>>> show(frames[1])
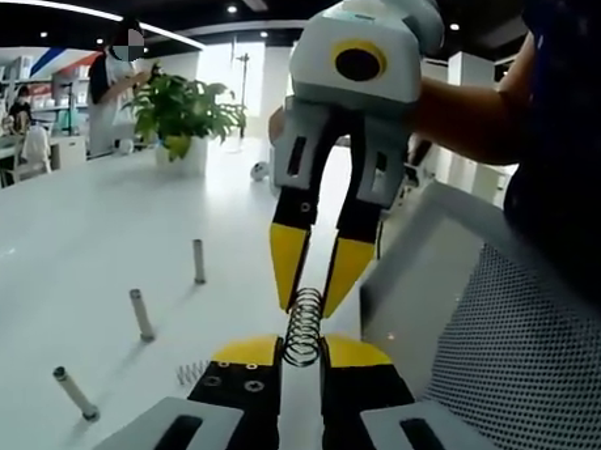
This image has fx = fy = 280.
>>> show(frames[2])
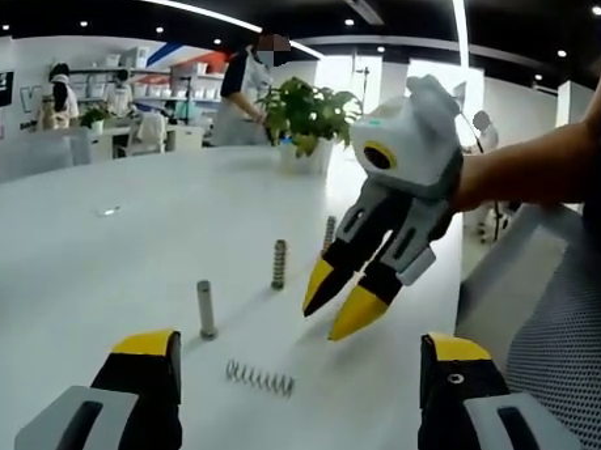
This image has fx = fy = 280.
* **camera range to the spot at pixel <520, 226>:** 29 cm.
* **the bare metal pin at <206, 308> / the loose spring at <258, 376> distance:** 7 cm.
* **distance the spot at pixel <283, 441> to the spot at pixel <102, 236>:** 40 cm.
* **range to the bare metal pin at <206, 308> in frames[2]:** 21 cm.
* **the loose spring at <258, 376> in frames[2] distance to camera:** 20 cm.
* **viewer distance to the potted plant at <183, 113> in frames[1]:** 71 cm.
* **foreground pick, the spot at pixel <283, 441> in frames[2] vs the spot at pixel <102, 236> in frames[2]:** The spot at pixel <283, 441> in frames[2].
